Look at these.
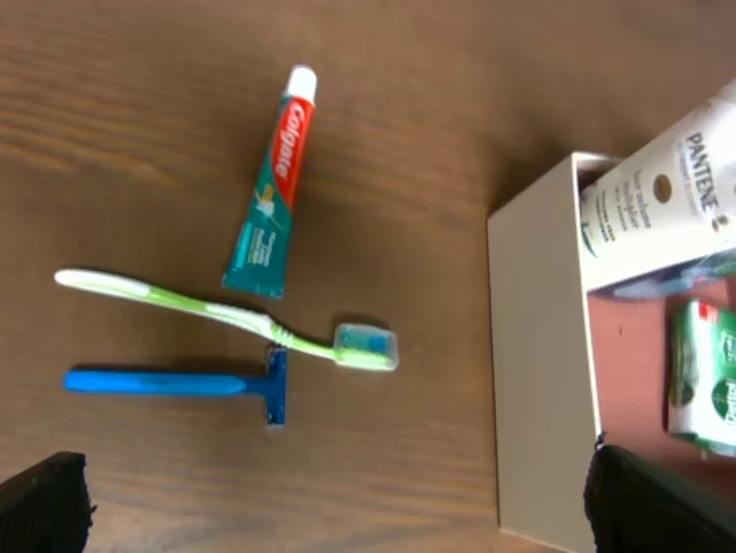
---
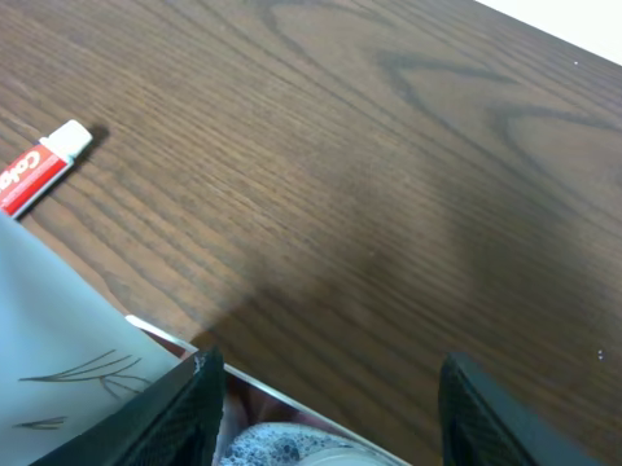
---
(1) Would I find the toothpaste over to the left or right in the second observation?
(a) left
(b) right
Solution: a
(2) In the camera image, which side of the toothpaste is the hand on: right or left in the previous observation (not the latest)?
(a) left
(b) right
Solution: b
